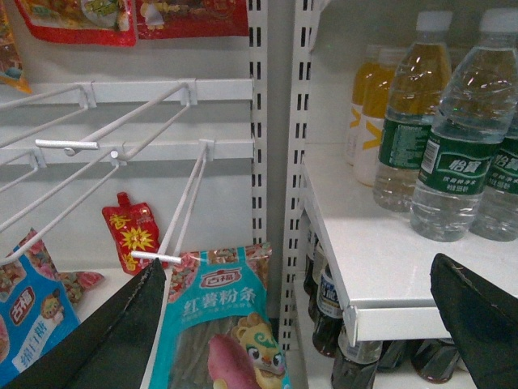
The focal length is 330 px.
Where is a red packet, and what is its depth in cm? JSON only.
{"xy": [129, 235], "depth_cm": 61.8}
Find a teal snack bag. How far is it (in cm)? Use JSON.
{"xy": [222, 324], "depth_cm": 49.5}
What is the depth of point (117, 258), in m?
0.661
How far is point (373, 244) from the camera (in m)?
0.356
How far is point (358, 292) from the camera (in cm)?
29.3
